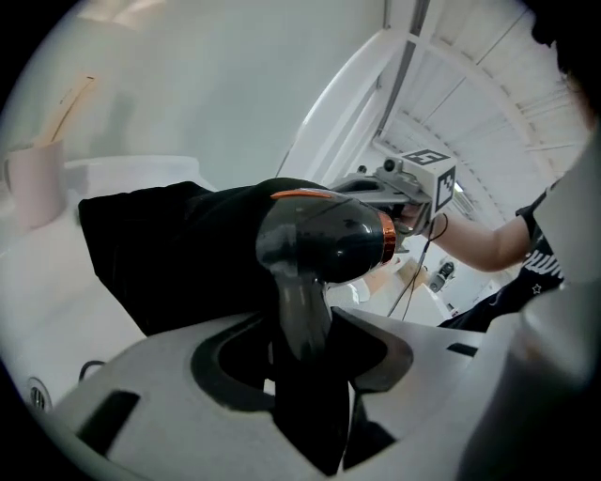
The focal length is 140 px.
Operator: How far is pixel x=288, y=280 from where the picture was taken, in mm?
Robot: About 91 mm from the camera.
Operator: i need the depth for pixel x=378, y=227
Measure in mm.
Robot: About 104 mm from the camera.
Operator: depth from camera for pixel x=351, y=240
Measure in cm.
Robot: I'd say 9.7 cm.
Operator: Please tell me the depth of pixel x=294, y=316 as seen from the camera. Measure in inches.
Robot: About 3.3 in.
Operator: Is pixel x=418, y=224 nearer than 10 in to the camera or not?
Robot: yes
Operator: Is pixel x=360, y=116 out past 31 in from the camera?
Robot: yes
